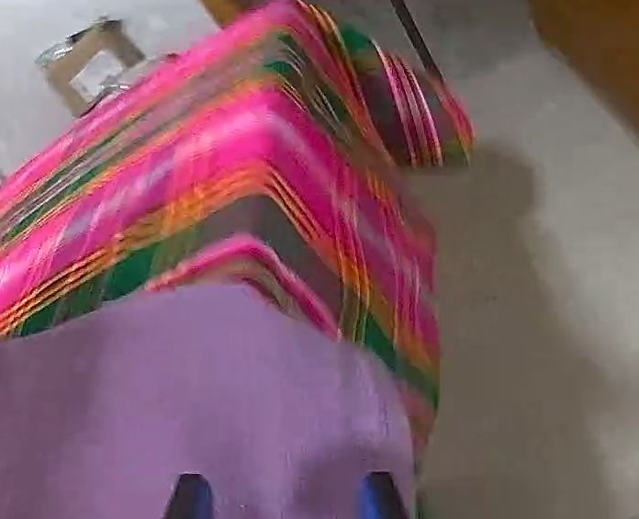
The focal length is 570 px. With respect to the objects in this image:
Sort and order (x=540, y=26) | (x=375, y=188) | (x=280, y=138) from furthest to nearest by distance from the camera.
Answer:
(x=540, y=26)
(x=375, y=188)
(x=280, y=138)

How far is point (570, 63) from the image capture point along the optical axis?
147.6 cm

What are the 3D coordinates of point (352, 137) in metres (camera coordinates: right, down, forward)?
(0.028, -0.106, 0.480)

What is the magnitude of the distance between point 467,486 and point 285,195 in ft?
2.283

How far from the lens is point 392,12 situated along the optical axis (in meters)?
1.630

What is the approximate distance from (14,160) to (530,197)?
4.580 feet

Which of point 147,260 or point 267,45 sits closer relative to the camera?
point 147,260

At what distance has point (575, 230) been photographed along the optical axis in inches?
42.74

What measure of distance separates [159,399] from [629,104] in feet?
4.245

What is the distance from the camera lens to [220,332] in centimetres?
20.1

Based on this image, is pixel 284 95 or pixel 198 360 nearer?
pixel 198 360

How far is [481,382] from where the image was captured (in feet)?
3.086

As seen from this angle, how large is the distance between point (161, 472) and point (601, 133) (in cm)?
136.6

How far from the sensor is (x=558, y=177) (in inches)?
47.95

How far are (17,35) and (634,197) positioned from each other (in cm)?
153.4

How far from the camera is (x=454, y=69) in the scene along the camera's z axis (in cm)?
175.9

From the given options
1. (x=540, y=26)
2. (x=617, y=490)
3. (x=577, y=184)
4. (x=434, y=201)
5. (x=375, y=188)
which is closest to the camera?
(x=375, y=188)

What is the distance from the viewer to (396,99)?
2.200 feet

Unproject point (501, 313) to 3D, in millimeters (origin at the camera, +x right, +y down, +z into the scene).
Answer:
(345, 95, 1027)

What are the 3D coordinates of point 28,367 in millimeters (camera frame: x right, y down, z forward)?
(-139, 48, 240)

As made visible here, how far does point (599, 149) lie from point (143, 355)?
50.47 inches

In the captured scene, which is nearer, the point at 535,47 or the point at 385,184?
the point at 385,184

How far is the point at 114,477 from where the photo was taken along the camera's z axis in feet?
0.578
